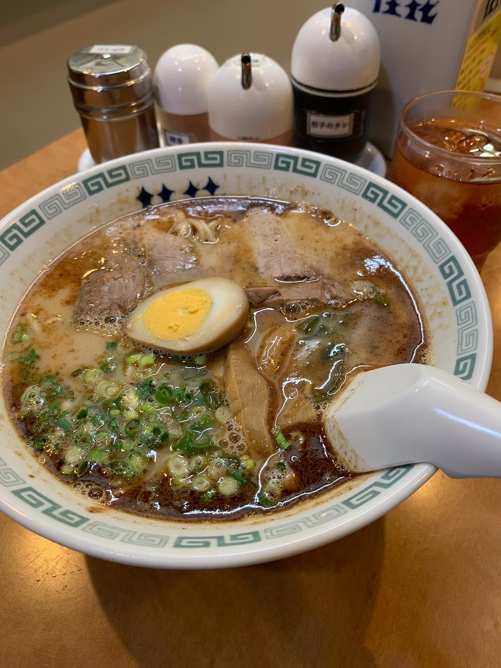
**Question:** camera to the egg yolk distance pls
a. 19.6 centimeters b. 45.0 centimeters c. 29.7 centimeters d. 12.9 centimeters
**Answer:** c. 29.7 centimeters

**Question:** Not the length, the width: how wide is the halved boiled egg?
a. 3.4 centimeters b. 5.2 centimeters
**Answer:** a. 3.4 centimeters

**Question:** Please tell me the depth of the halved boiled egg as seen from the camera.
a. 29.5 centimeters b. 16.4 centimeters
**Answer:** a. 29.5 centimeters

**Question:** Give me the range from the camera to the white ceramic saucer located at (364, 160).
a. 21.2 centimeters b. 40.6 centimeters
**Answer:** b. 40.6 centimeters

